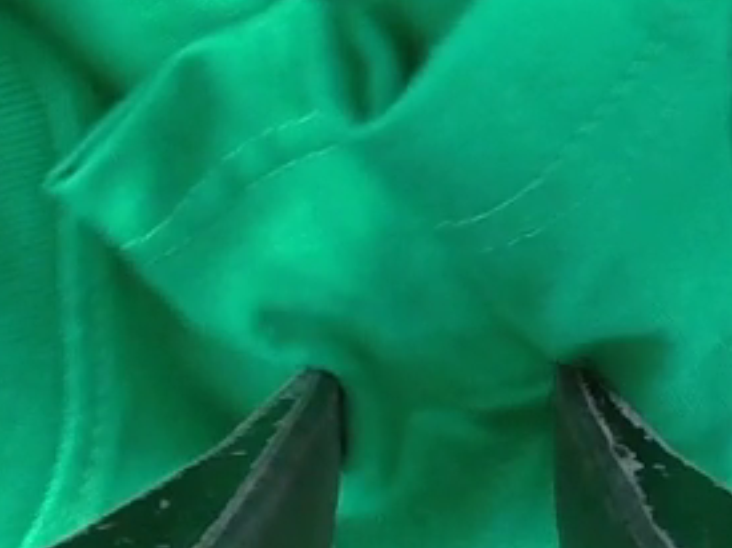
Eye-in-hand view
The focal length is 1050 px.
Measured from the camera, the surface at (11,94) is 5.3 inches away.
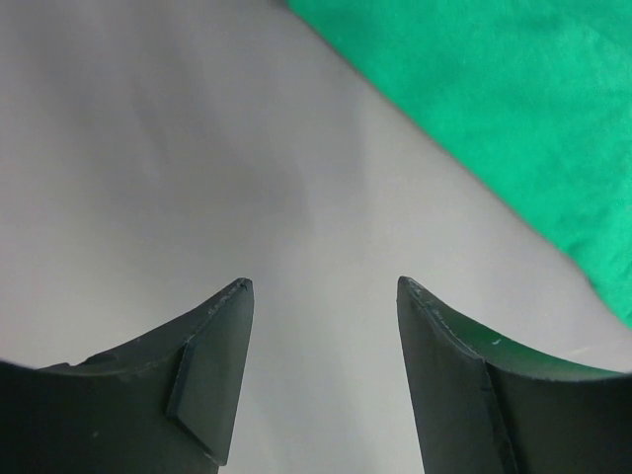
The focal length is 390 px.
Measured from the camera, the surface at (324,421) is 10.3 inches away.
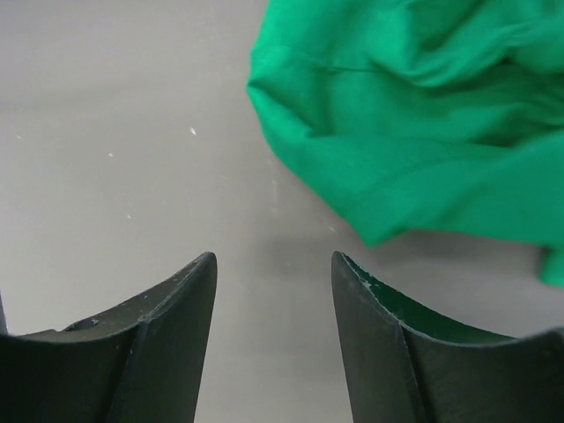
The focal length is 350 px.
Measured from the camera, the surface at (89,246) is 8.0 inches away.
